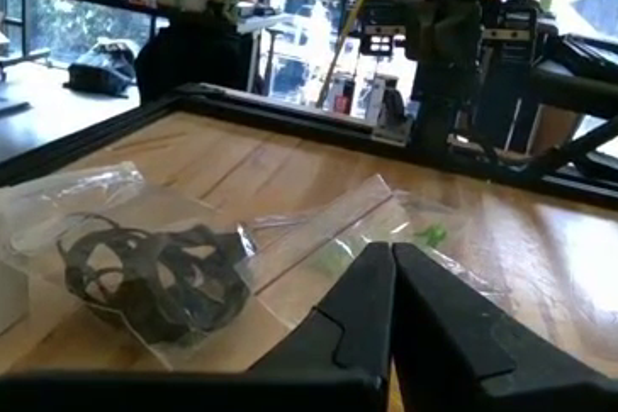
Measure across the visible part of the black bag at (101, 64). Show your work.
Physical size ~ 36.3 cm
Endpoints: (101, 41), (101, 94)
Apparent size = 94 - 41 = 53 px
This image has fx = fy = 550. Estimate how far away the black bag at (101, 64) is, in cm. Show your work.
Distance from the camera = focal length * physical size / apparent size = 550 * 36.3 / 53 = 376.7 cm
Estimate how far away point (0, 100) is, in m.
3.311
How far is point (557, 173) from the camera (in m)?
0.817
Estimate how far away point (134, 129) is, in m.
0.671
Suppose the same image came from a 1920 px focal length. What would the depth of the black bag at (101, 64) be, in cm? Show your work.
Distance from the camera = focal length * physical size / apparent size = 1920 * 36.3 / 53 = 1315.0 cm
